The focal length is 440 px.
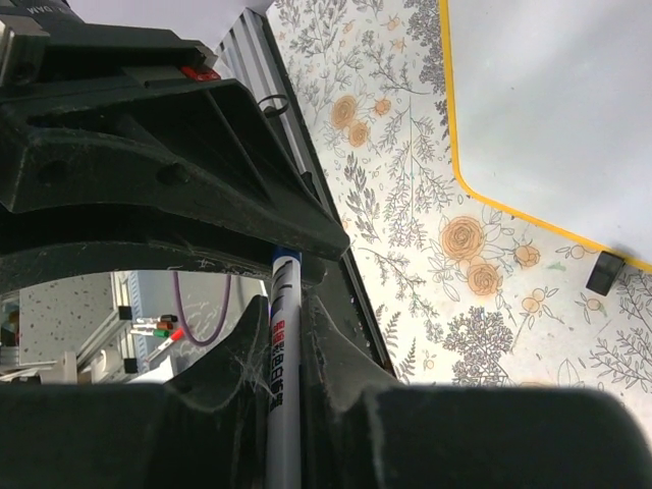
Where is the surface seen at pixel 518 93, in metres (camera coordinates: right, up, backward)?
(0.119, 0.094, -0.285)

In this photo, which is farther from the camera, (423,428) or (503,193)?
(503,193)

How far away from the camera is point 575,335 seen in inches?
13.13

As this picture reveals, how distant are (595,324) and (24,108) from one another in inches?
14.12

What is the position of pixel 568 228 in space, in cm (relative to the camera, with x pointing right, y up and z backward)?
(17.2, 1.1, -32.8)

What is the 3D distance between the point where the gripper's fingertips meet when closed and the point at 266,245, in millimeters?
32

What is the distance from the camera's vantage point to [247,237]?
0.168m

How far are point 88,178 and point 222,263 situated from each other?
2.44 inches

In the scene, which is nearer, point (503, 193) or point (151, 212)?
point (151, 212)

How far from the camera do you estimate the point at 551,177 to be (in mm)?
310

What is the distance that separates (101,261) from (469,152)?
11.30 inches

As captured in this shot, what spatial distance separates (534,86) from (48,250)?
0.273m

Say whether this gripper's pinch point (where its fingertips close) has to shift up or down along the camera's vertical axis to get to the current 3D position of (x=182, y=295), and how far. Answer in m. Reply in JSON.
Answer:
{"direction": "down", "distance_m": 0.065}

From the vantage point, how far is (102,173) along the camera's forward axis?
0.357 feet

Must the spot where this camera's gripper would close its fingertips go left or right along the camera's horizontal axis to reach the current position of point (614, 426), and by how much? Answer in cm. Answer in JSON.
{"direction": "right", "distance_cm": 3.5}

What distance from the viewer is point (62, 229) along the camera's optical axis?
12.3 centimetres

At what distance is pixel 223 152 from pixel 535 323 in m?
0.294

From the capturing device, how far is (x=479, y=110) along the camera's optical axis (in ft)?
1.029

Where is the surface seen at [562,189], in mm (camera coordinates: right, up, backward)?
(159, 37, -310)

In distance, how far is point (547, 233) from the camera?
0.356 metres

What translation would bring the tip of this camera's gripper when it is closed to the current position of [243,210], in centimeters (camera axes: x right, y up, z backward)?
(-1.4, 3.1, 0.4)

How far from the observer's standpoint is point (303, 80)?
1.901 feet

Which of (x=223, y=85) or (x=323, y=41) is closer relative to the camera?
(x=223, y=85)

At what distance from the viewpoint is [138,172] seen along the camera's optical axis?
4.57 inches

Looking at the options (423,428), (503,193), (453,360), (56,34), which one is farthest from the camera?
(453,360)

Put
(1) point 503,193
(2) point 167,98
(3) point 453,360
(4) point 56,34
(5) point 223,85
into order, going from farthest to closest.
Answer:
(3) point 453,360 > (1) point 503,193 > (5) point 223,85 > (2) point 167,98 > (4) point 56,34

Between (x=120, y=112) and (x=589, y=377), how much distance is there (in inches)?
13.56
